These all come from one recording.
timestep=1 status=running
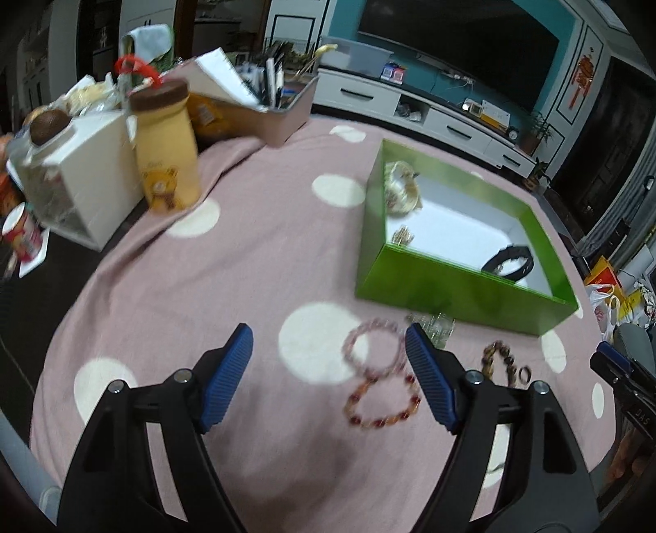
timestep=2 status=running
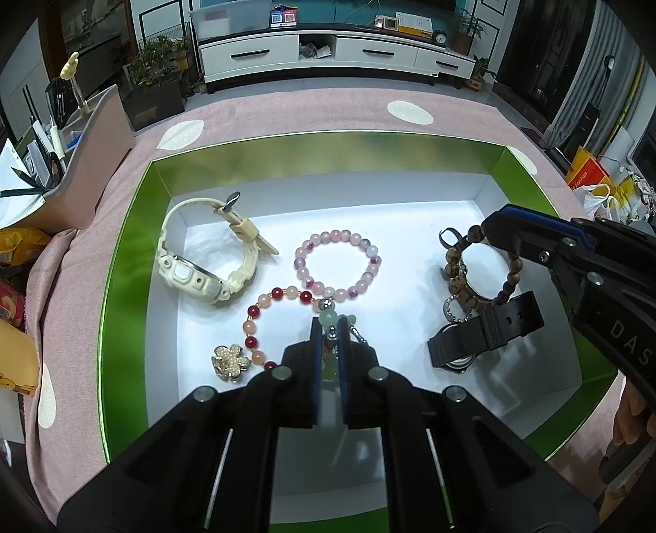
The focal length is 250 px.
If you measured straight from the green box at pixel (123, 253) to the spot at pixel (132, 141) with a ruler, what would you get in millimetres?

294 millimeters

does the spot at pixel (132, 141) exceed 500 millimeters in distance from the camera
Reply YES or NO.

NO

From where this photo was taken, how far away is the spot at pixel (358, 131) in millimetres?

141 millimeters

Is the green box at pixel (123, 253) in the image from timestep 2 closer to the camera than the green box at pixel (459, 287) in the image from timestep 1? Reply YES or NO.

YES

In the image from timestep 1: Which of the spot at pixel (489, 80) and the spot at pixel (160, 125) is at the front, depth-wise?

the spot at pixel (160, 125)

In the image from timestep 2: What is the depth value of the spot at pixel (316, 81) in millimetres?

1343 millimeters

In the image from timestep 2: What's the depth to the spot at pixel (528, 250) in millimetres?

86 millimeters

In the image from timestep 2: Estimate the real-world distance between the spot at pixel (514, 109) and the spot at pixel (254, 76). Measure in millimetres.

2396 millimeters

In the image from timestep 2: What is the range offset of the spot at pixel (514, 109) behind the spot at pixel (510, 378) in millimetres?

1529 millimeters

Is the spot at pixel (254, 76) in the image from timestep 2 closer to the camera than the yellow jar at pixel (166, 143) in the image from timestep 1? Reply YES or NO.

NO

